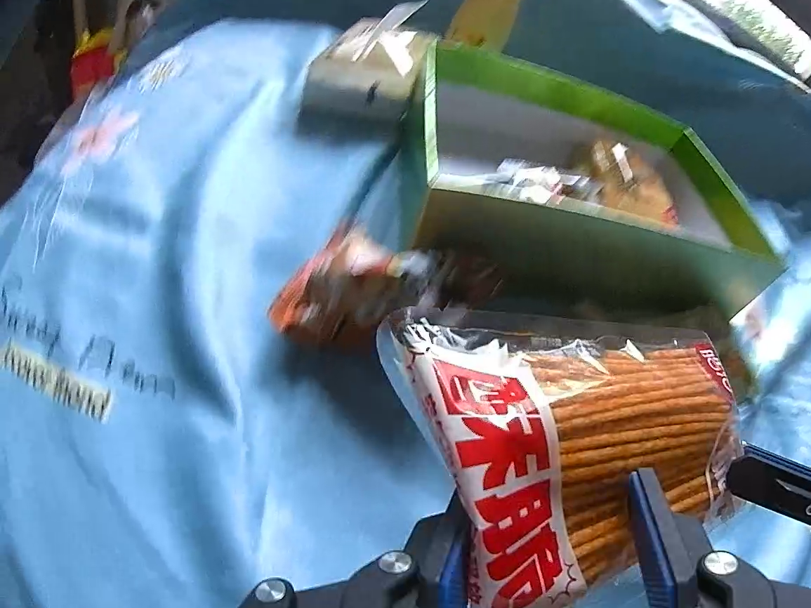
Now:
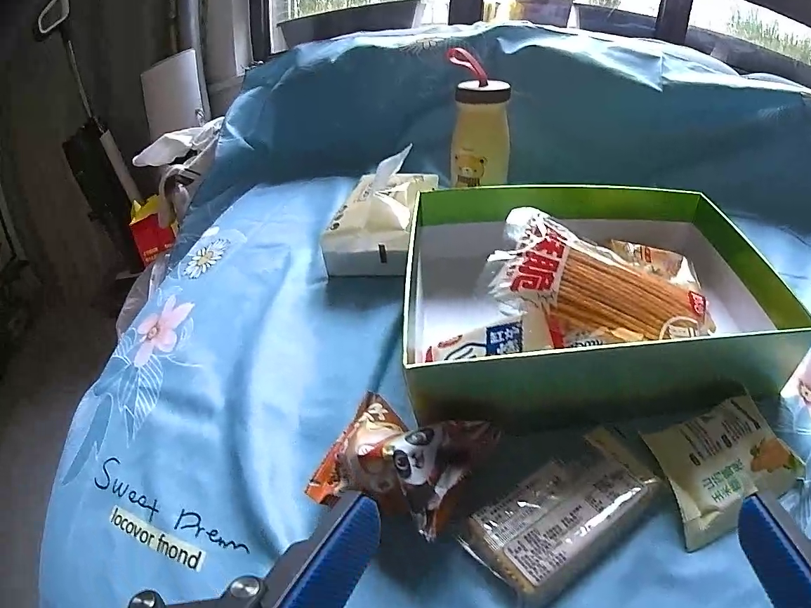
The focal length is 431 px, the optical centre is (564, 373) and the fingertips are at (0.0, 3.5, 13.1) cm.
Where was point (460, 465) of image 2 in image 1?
[462, 303]
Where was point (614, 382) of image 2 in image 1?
[605, 257]
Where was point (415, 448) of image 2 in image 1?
[425, 273]
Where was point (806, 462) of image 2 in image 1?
[756, 382]
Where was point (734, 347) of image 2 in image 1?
[706, 256]
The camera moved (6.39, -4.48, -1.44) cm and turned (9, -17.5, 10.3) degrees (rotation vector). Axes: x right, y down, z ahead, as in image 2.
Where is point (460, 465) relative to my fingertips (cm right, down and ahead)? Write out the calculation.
Same point in image 1: (462, 303)
Lens distortion: small
Without the rotation = (462, 303) rotated by (-9, 17.5, -10.3) degrees = (591, 379)
Parallax in x = 591 - 460 = 131 px
Pixels from centre = 591 - 564 = 27 px
Depth = (focal length * move right - pixels from centre * move ahead) / parallax = (431 * 6.39 - 27 * (-1.44)) / 131 = (2754.09 - (-38.88)) / 131 = 2792.97 / 131 = 21.3 cm
Right of the camera ≈ -5.3 cm
Down from the camera ≈ 4.7 cm
Offset = (right, down, depth) - fingertips = (-5.3, 4.7, 21.3) - (0.0, 3.5, 13.1) = (-5.3, 1.2, 8.2) cm
Between the fingers? no
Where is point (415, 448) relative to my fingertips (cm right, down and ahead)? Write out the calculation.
Same point in image 1: (425, 273)
Lens distortion: small
Without the rotation = (425, 273) rotated by (-9, 17.5, -10.3) degrees = (554, 359)
Parallax in x = 554 - 415 = 139 px
Pixels from centre = 554 - 564 = -10 px
Depth = (focal length * move right - pixels from centre * move ahead) / parallax = (431 * 6.39 - (-10) * (-1.44)) / 139 = (2754.09 - 14.4) / 139 = 2739.69 / 139 = 19.7 cm
Right of the camera ≈ -7.2 cm
Down from the camera ≈ 3.6 cm
Offset = (right, down, depth) - fingertips = (-7.2, 3.6, 19.7) - (0.0, 3.5, 13.1) = (-7.2, 0.1, 6.6) cm
Between the fingers? no
